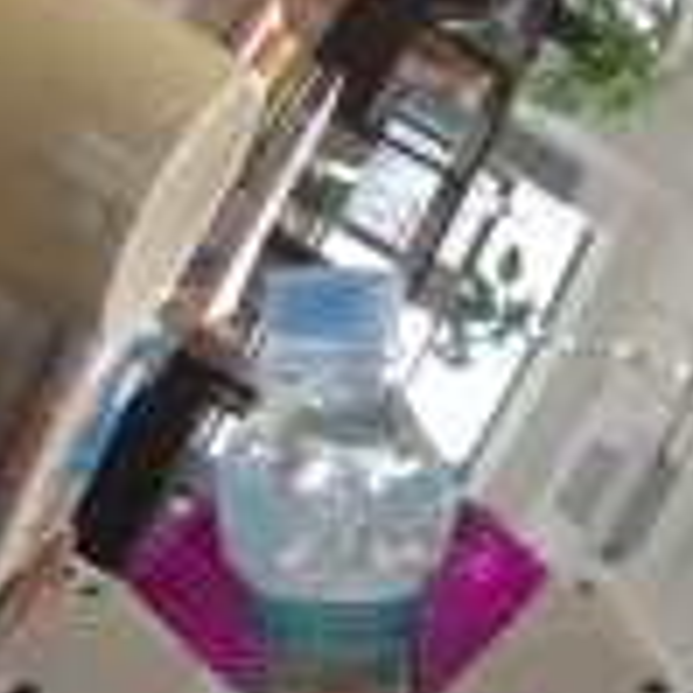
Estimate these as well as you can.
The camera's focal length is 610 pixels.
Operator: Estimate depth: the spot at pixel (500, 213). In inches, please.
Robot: 253.7 inches
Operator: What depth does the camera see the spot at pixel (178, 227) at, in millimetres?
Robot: 165 millimetres
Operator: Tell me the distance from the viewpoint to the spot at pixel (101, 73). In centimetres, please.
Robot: 10.5 centimetres
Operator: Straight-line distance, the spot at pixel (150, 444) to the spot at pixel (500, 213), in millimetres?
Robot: 5569 millimetres
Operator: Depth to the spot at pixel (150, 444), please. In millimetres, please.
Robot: 1631 millimetres
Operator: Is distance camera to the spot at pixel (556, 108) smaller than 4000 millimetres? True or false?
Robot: true
